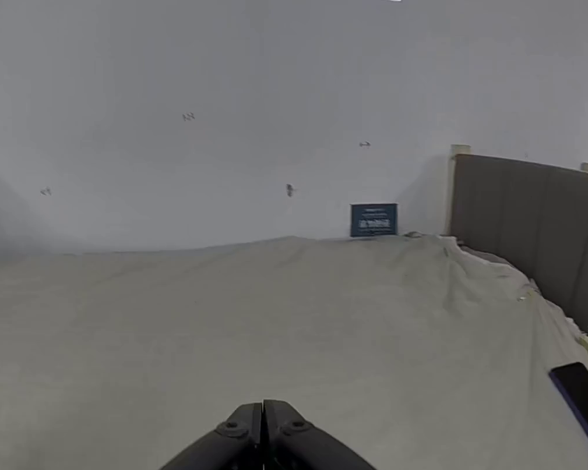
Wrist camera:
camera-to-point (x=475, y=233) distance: 93.1 cm
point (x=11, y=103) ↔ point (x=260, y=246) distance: 122.6 cm
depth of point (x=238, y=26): 100.4 cm
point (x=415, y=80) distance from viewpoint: 108.8 cm
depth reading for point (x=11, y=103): 97.9 cm
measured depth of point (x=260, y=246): 110.3 cm
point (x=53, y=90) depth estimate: 99.4 cm
